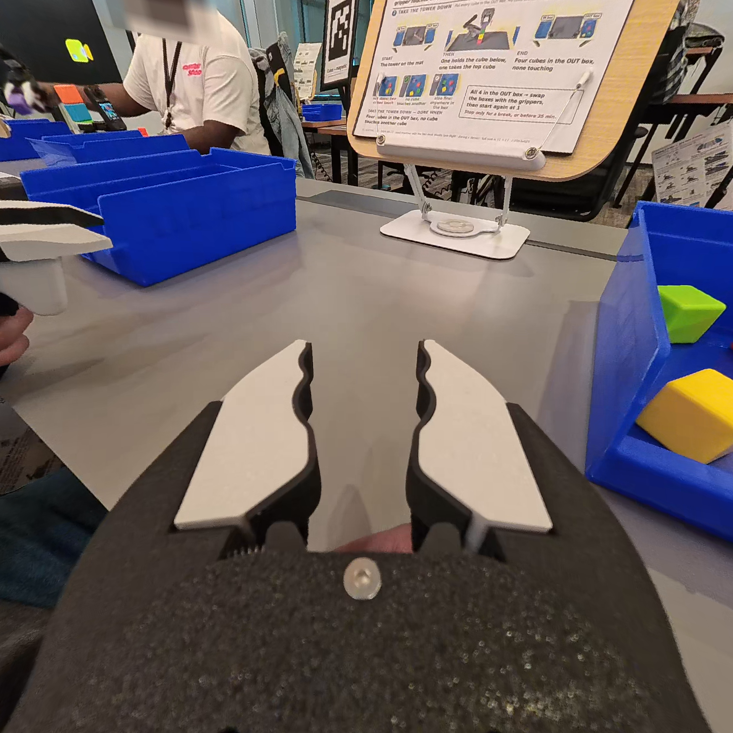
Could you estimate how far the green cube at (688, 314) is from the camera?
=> 27.0 centimetres.
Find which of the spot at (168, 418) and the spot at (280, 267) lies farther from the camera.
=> The spot at (280, 267).
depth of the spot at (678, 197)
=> 169.2 centimetres.
